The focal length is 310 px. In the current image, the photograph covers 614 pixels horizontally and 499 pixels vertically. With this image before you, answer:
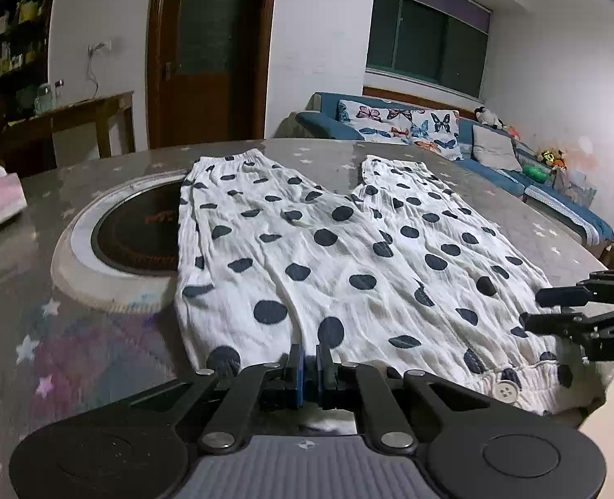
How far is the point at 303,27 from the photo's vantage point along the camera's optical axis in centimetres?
180.2

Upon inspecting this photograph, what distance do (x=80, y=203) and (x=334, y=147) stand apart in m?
0.498

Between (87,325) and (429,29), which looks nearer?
(87,325)

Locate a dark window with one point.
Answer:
(425, 38)

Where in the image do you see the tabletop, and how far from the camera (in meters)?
(100, 351), 0.158 meters

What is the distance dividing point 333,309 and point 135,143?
2.347 metres

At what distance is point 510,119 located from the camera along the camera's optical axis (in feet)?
8.964

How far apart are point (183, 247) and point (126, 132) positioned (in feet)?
7.284

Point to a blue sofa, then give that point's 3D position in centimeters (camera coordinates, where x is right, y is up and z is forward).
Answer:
[491,170], at (154.9, 69.6, 218.2)

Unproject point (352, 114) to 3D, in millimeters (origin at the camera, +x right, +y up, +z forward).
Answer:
(324, 987, 2052)

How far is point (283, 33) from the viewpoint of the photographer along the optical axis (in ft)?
5.896

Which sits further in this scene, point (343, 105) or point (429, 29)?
point (429, 29)

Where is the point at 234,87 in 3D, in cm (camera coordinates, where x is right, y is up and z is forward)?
(-56.9, 130.0, 213.8)

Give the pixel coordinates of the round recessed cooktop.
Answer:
(142,232)

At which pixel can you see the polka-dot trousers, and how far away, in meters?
[347, 252], 0.246 meters

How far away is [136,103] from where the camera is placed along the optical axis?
178.6cm

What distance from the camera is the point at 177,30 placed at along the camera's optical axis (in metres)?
1.727

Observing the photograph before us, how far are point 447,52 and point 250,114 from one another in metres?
2.433

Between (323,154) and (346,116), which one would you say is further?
(346,116)

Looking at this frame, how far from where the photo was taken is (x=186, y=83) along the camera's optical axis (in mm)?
2004

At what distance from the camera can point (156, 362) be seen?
0.159 m

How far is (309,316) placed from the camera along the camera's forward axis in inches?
7.01

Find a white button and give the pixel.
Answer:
[506, 390]
